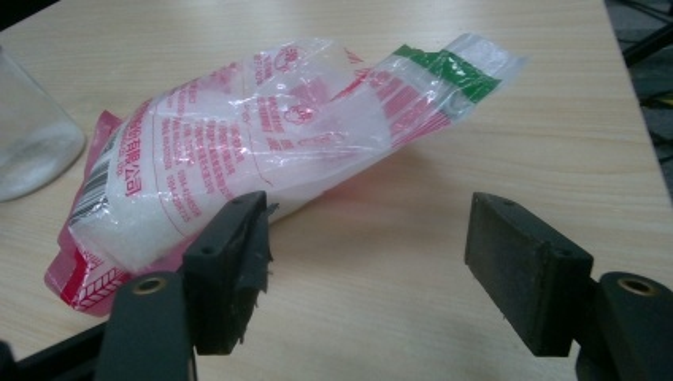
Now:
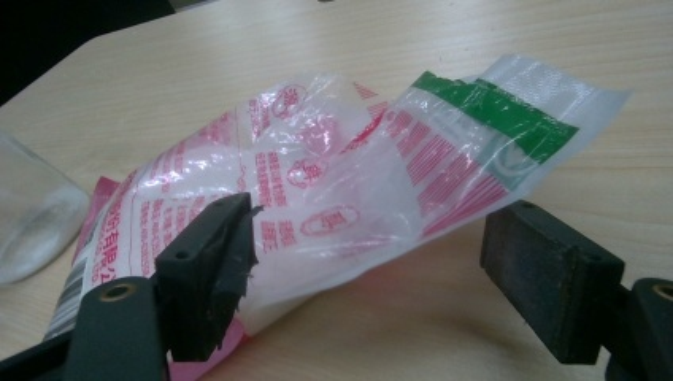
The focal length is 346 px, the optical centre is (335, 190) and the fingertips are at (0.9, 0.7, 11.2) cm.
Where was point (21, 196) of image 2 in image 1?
[22, 119]
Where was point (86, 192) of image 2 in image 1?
[81, 128]
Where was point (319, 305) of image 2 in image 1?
[309, 212]
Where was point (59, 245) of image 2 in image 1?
[55, 170]
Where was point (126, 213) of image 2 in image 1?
[147, 126]
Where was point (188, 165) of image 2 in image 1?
[200, 99]
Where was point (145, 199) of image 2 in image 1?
[164, 117]
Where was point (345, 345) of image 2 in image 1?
[327, 245]
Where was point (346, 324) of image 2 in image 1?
[329, 231]
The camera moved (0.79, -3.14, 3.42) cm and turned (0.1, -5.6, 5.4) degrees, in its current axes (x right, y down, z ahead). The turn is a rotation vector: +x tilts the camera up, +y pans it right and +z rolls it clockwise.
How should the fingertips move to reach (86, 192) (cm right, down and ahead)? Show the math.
Match in image 1: (81, 128)
Lens distortion: small
Without the rotation = (81, 128) rotated by (-0.1, 5.6, -5.4) degrees = (125, 154)
Disparity in x = 125 - 86 = 39 px
Pixels from centre = 125 - 335 = -210 px
Depth = (focal length * move right - pixels from centre * move ahead) / disparity = (346 * 0.79 - (-210) * 3.42) / 39 = (273.34 - (-718.2)) / 39 = 991.54 / 39 = 25.4 cm
Right of the camera ~ -18.5 cm
Down from the camera ~ 0.2 cm
Offset = (right, down, depth) - fingertips = (-18.5, 0.2, 25.4) - (0.9, 0.7, 11.2) = (-19.4, -0.5, 14.2) cm
Between the fingers? no
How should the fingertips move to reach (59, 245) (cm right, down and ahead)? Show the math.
Match in image 1: (55, 170)
Lens distortion: small
Without the rotation = (55, 170) rotated by (-0.1, 5.6, -5.4) degrees = (106, 195)
Disparity in y = 195 - 245 = -50 px
Pixels from centre = 195 - 190 = 5 px
Depth = (focal length * move down - pixels from centre * move ahead) / disparity = (346 * (-3.14) - 5 * 3.42) / (-50) = (-1086.44 - 17.1) / (-50) = -1103.54 / (-50) = 22.1 cm
Right of the camera ~ -17.8 cm
Down from the camera ~ 3.6 cm
Offset = (right, down, depth) - fingertips = (-17.8, 3.6, 22.1) - (0.9, 0.7, 11.2) = (-18.7, 2.9, 10.9) cm
Between the fingers? no
